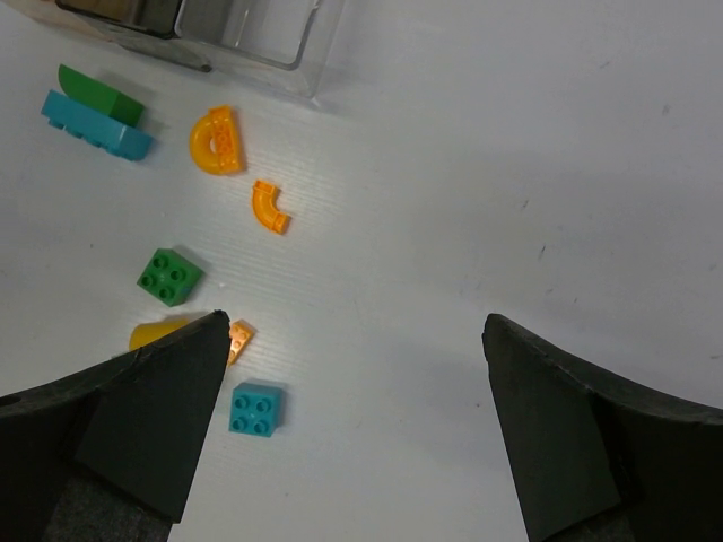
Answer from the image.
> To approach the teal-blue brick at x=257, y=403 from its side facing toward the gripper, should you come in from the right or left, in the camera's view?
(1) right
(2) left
(1)
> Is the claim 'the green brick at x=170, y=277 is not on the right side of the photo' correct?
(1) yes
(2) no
(1)
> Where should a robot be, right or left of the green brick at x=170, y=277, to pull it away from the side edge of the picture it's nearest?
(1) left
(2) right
(2)
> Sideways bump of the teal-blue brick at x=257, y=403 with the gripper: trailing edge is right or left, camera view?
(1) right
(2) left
(1)
